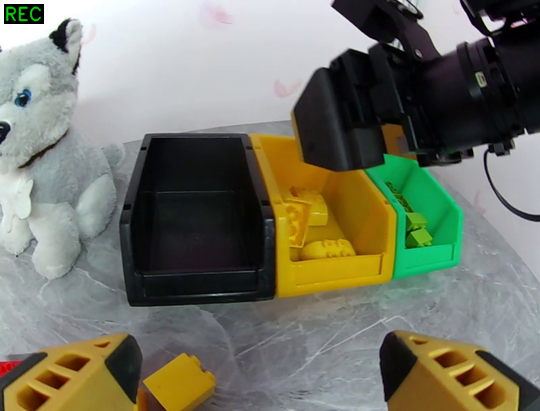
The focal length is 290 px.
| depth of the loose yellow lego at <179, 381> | 15.7 centimetres. |
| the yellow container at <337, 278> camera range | 23.7 centimetres. |
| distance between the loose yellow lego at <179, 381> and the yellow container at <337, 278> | 15.5 centimetres. |
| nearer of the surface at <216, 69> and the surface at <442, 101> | The surface at <442, 101>. |
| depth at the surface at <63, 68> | 15.6 centimetres. |
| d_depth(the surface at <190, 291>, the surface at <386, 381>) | 12.6 centimetres. |
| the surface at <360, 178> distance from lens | 29.4 centimetres. |
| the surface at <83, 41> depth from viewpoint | 27.8 centimetres. |
